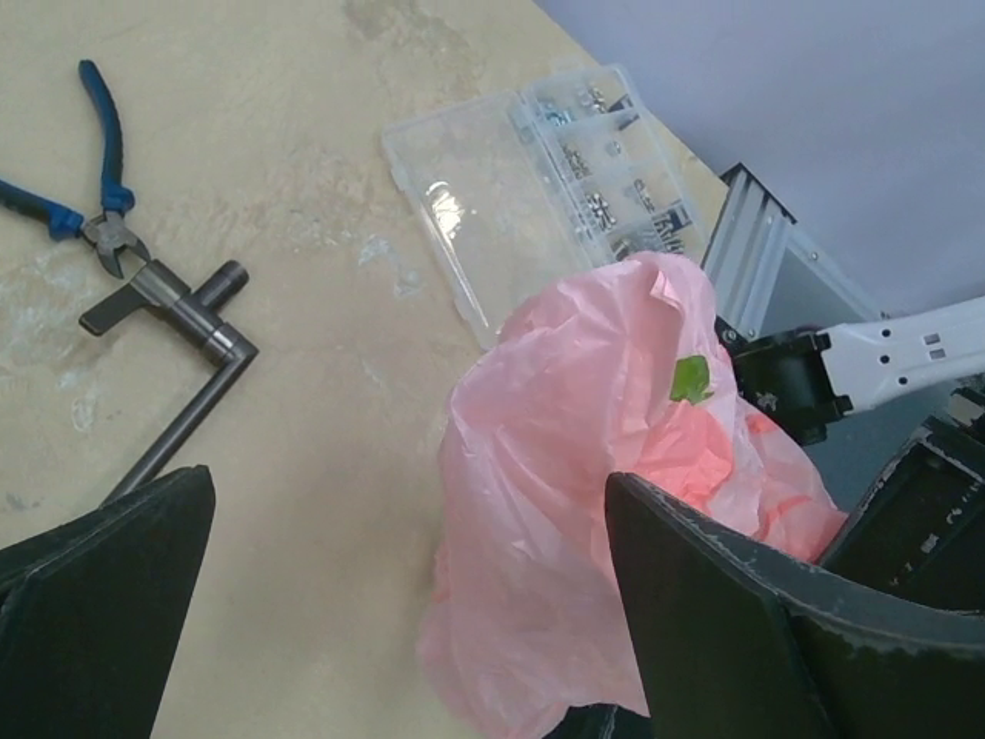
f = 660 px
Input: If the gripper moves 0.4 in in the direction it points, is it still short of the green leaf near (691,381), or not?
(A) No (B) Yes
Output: B
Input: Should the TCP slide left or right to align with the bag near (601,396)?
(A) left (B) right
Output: B
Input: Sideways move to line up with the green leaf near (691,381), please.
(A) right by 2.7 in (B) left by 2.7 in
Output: A
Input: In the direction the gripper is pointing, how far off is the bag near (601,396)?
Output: 0.8 in
